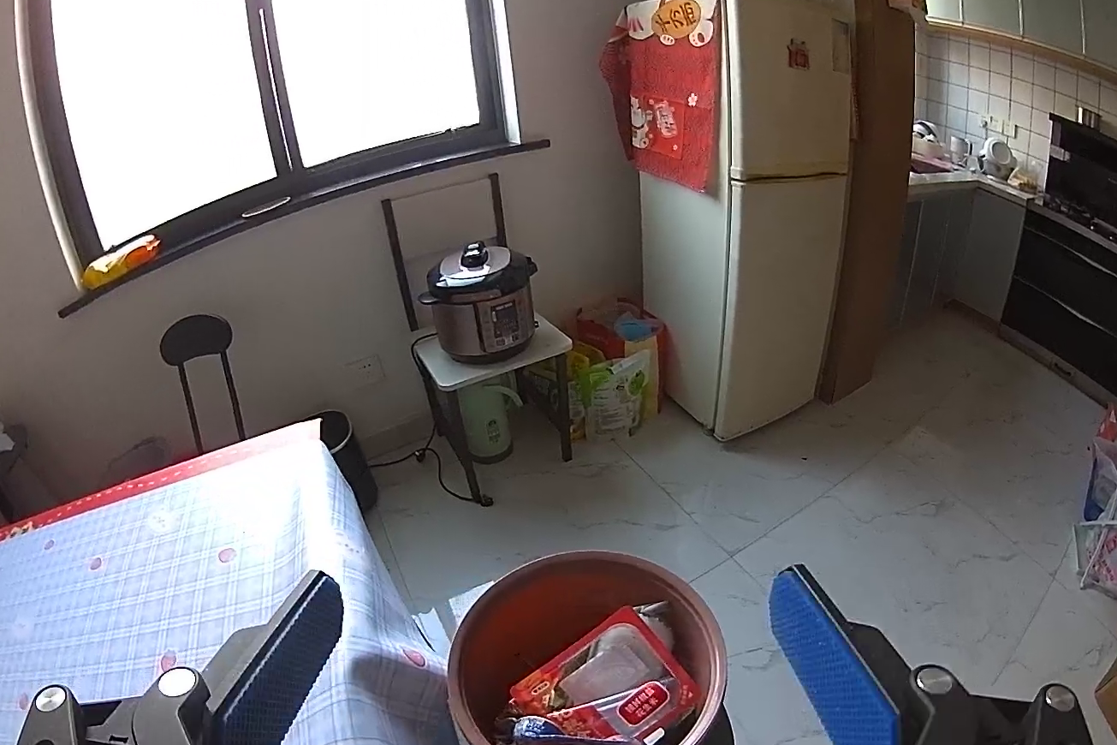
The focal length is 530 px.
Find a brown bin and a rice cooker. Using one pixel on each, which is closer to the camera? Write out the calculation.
Brown bin: pixel (533, 613), depth ~ 54.2 cm
Rice cooker: pixel (476, 296), depth ~ 124.6 cm
Compare the depths: 54.2 < 124.6
Answer: brown bin
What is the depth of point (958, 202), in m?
1.903
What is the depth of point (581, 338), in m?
1.798
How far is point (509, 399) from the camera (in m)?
1.669
